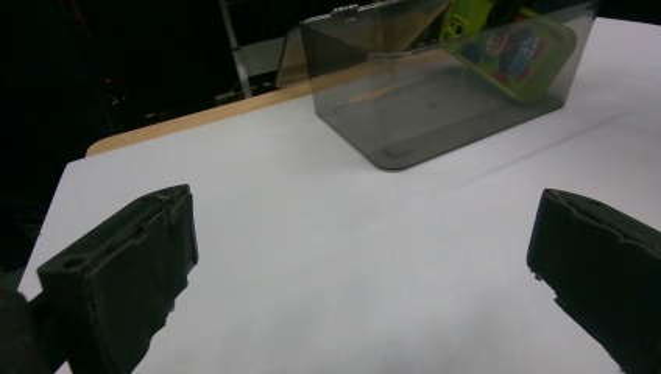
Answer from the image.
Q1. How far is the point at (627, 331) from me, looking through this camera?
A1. It's about 2.5 inches away.

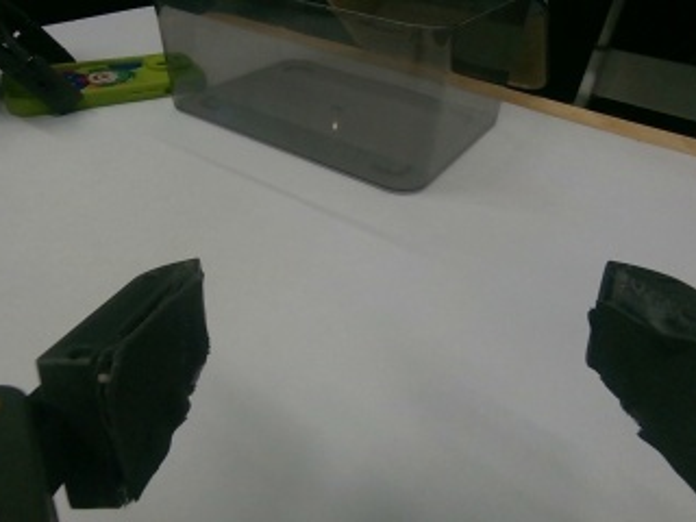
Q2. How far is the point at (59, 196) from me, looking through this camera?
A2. It's about 10.8 inches away.

